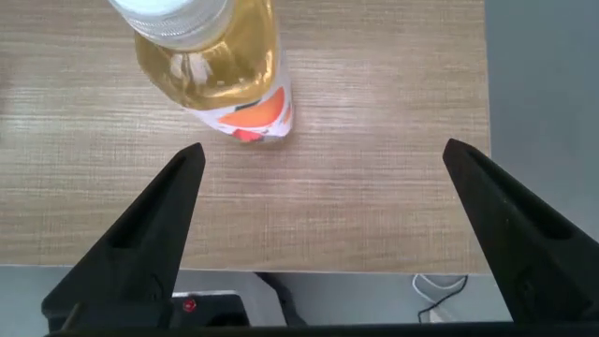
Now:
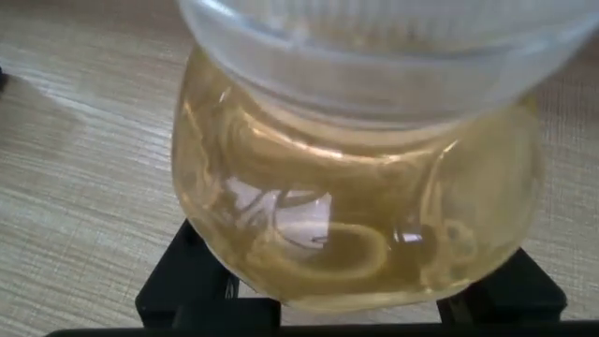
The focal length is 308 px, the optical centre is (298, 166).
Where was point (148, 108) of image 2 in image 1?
[58, 33]
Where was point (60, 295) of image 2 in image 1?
[47, 161]
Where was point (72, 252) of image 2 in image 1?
[45, 136]
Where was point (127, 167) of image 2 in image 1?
[59, 76]
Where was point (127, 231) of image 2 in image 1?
[75, 115]
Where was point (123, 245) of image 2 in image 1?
[75, 123]
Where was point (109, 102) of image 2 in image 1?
[28, 36]
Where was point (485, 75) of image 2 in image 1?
out of view
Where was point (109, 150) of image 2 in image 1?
[43, 69]
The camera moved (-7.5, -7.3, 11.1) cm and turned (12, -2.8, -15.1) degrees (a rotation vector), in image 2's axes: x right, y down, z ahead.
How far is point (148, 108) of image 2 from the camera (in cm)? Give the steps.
Same point in image 1: (58, 33)
Lens distortion: small
With the camera's turn undone = (58, 33) rotated by (-12, 2.8, 15.1) degrees = (129, 58)
Shift in y = 58 − 108 = -50 px
Pixels from centre = 58 − 166 = -108 px
Depth = (focal length × move down − pixels from centre × move ahead) ÷ shift = (308 × (-7.3) − (-108) × 11.1) ÷ (-50) = (-2248.4 − (-1198.8)) ÷ (-50) = -1049.6 ÷ (-50) = 21.0 cm
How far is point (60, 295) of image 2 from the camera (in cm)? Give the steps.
Same point in image 1: (47, 161)
Lens distortion: small
With the camera's turn undone = (47, 161) rotated by (-12, 2.8, 15.1) degrees = (73, 163)
Shift in y = 163 − 295 = -132 px
Pixels from centre = 163 − 166 = -3 px
Depth = (focal length × move down − pixels from centre × move ahead) ÷ shift = (308 × (-7.3) − (-3) × 11.1) ÷ (-132) = (-2248.4 − (-33.3)) ÷ (-132) = -2215.1 ÷ (-132) = 16.8 cm
